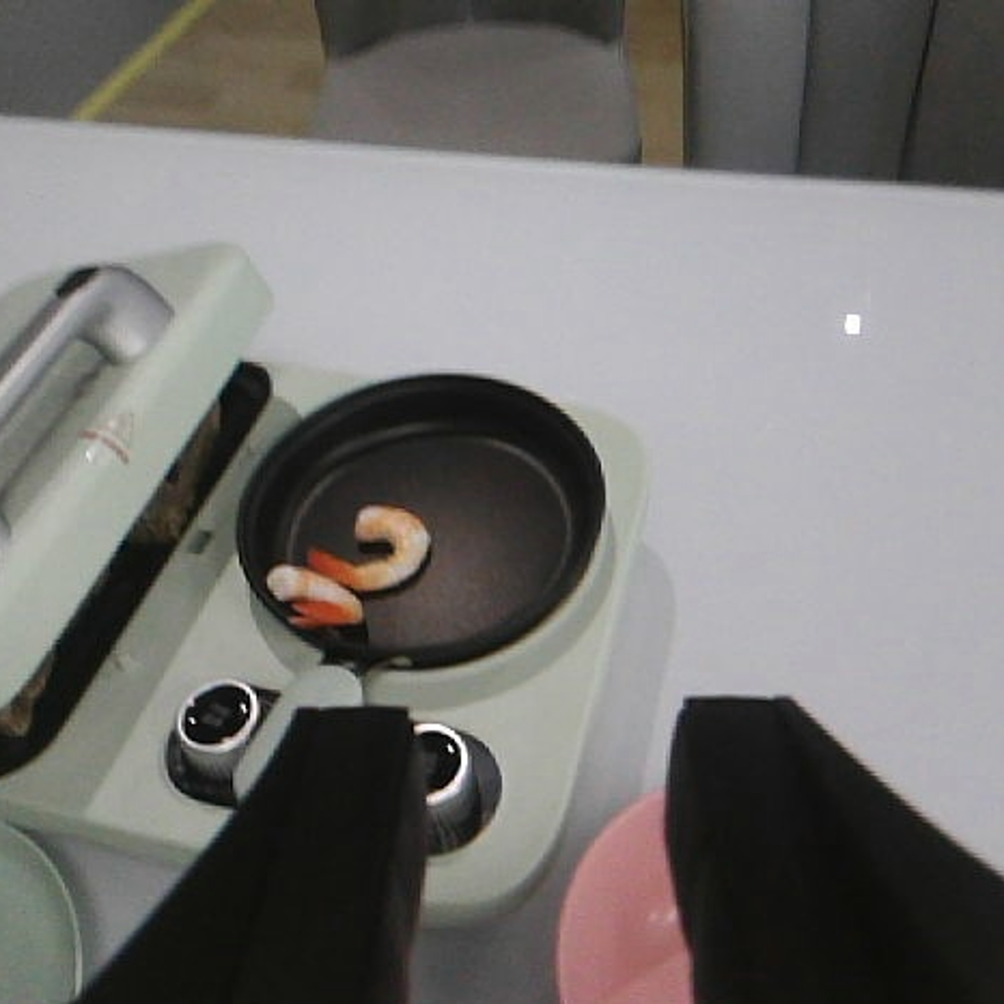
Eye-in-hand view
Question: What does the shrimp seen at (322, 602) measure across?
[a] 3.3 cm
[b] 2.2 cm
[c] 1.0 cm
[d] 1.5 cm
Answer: [a]

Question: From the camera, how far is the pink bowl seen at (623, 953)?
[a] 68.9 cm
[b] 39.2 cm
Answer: [b]

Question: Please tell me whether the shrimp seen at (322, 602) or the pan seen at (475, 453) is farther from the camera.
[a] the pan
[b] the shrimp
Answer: [a]

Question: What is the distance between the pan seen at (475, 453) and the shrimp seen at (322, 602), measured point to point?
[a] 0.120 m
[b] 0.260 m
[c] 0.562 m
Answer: [a]

